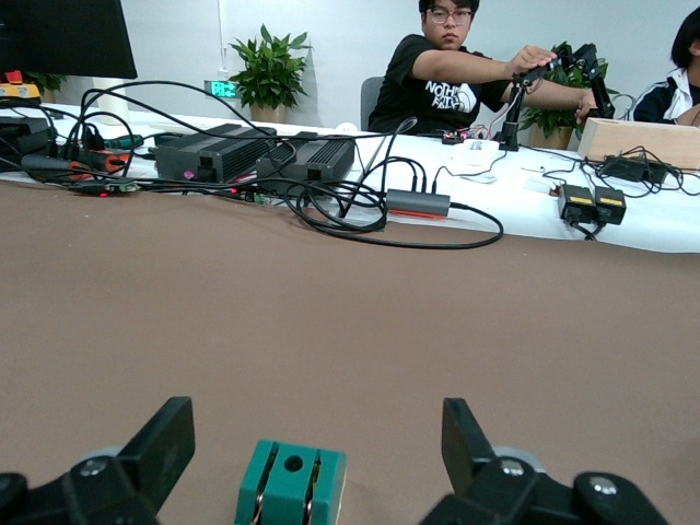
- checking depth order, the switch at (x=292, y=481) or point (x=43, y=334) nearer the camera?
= switch at (x=292, y=481)
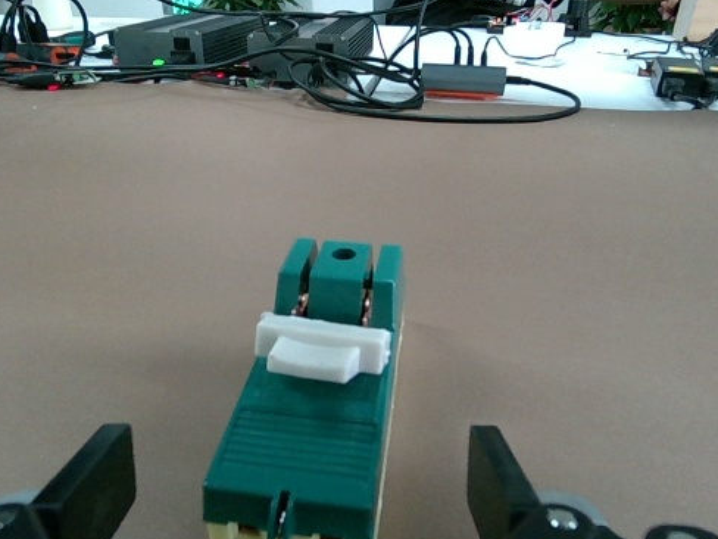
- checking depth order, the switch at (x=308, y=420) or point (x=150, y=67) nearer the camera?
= switch at (x=308, y=420)
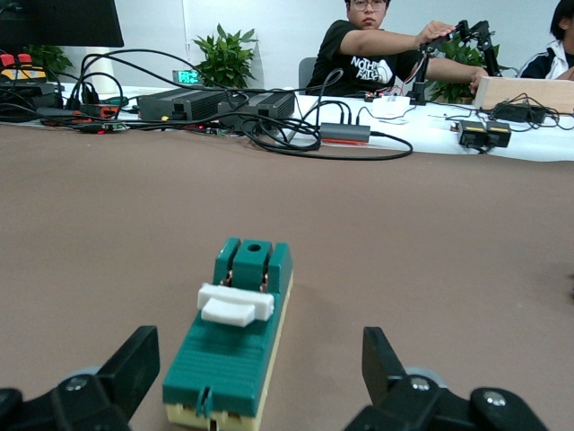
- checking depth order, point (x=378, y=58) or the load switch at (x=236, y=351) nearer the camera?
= load switch at (x=236, y=351)
